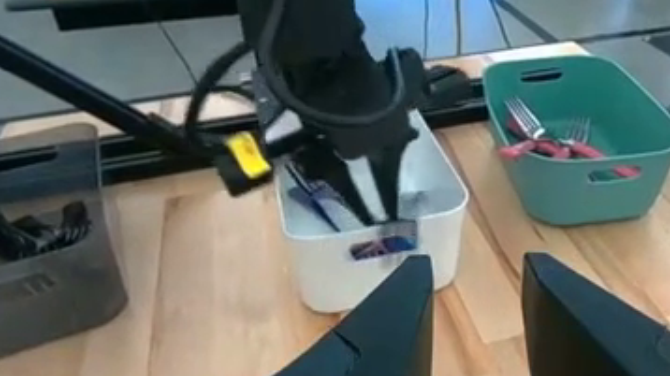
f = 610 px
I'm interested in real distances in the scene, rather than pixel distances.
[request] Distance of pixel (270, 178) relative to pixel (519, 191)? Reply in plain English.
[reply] distance from pixel (519, 191) to pixel (270, 178) is roughly 9.8 inches
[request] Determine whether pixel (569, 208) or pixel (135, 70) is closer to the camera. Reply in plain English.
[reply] Of pixel (569, 208) and pixel (135, 70), the lower depth value goes to pixel (569, 208).
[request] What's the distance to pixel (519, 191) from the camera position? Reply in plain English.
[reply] The depth of pixel (519, 191) is 21.1 inches.
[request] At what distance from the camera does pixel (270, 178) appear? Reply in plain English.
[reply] Judging by eye, pixel (270, 178) is 15.8 inches from the camera.
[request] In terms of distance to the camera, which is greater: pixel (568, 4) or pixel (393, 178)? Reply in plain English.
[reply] Out of pixel (568, 4) and pixel (393, 178), the one further from the camera is pixel (568, 4).
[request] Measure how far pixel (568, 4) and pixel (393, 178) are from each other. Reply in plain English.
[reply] The Euclidean distance from pixel (568, 4) to pixel (393, 178) measures 131.1 inches.
